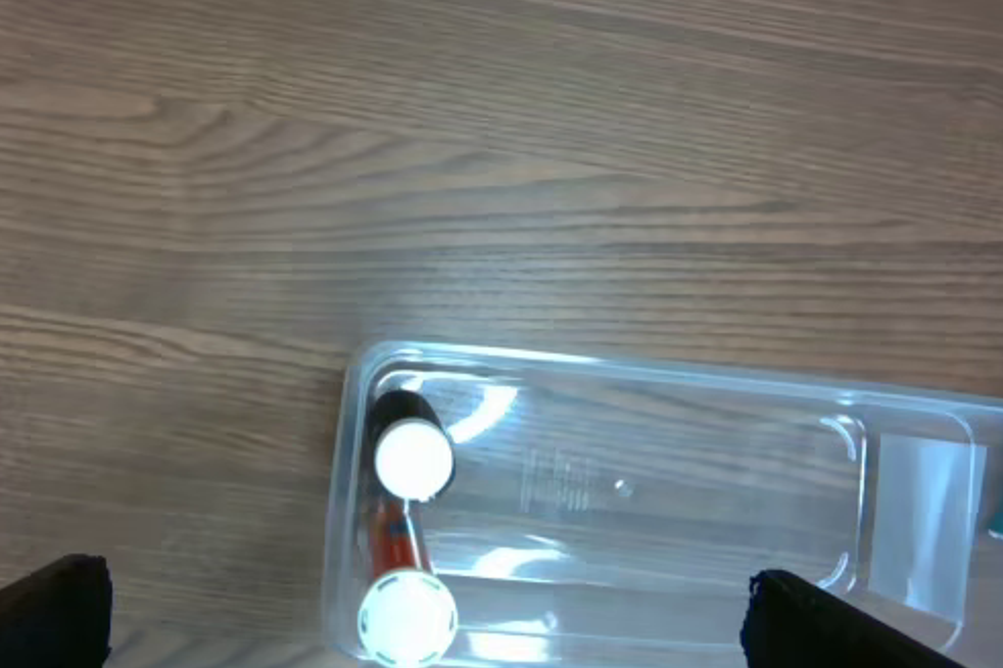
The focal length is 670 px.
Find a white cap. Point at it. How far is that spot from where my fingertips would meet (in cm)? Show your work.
Where the fingertips would meet: at (419, 594), depth: about 9.5 cm
White cap: at (407, 609), depth: about 17.9 cm
Ahead = object depth - fingertip depth = 17.9 - 9.5 = 8.4 cm
Right of the fingertips: about -0.4 cm
Down from the fingertips: about 3.4 cm
Straight-line distance = sqrt(ahead^2 + right^2 + down^2) = sqrt(8.4^2 + (-0.4)^2 + 3.4^2) = 9.1 cm
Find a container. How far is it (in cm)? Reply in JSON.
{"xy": [660, 479], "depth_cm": 37.9}
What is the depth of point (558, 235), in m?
0.377
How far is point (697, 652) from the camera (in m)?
0.379
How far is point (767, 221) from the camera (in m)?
0.390
